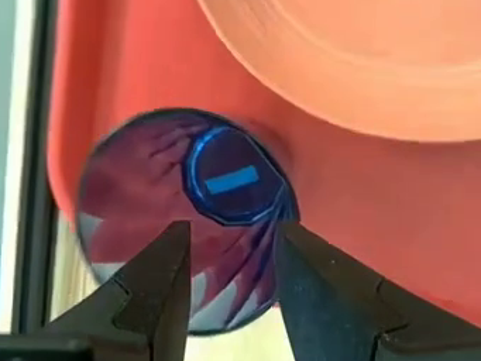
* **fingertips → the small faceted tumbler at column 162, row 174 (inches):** 3.6
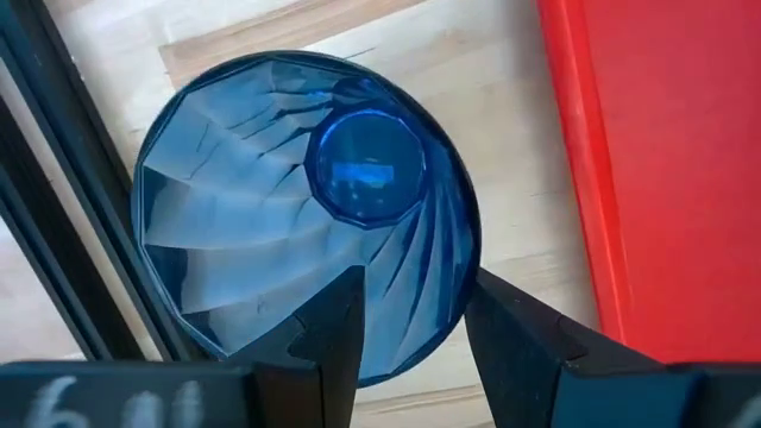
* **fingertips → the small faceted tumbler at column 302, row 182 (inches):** 1.8
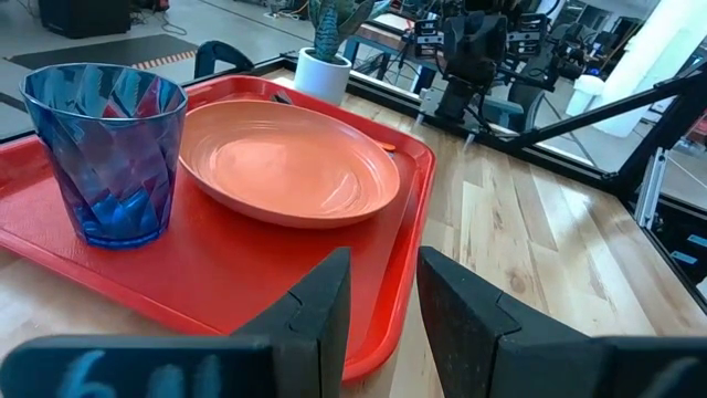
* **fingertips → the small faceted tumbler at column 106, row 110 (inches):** 10.3
